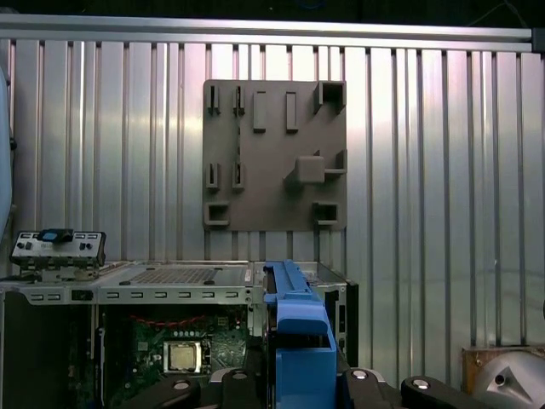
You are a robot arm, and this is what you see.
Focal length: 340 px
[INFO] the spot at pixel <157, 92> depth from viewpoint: 486 mm
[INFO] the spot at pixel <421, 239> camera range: 503 mm
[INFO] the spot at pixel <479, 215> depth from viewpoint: 510 mm
